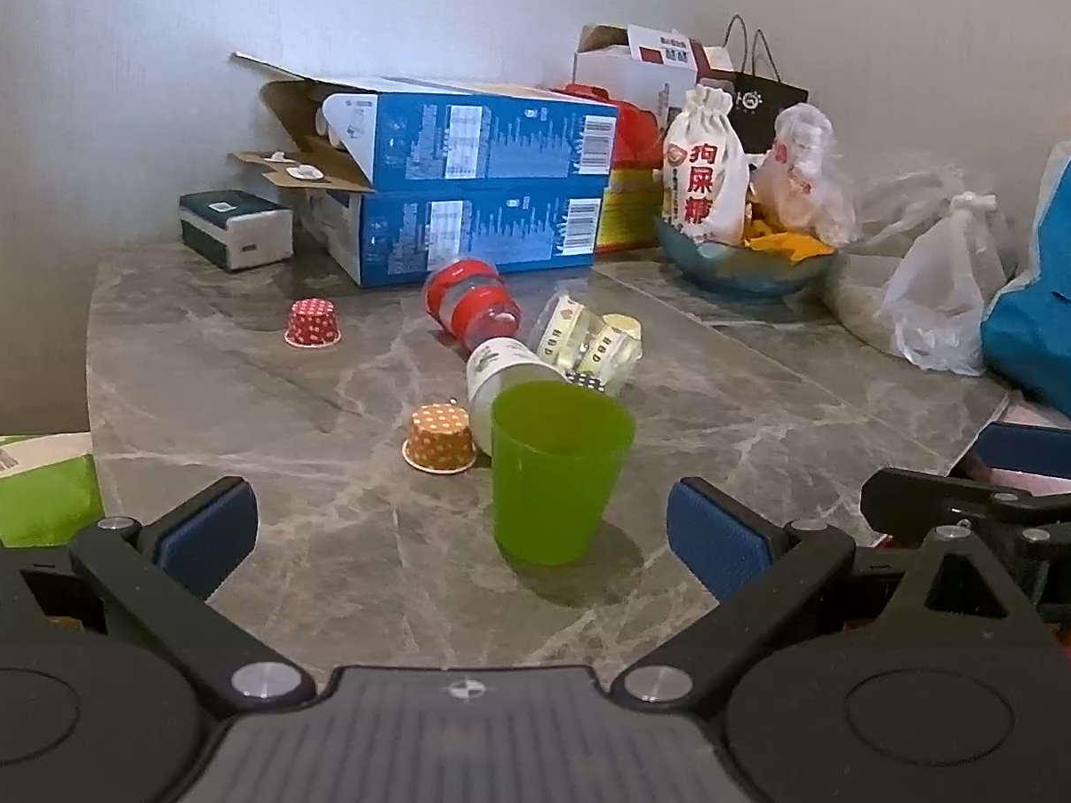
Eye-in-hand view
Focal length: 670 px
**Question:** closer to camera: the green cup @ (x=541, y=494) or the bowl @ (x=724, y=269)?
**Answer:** the green cup

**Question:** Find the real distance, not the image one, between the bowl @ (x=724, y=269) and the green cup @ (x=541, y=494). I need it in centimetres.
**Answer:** 49.4 cm

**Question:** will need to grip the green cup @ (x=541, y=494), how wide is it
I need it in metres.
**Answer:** 0.063 m

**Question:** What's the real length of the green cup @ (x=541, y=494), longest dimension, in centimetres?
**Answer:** 10.0 cm

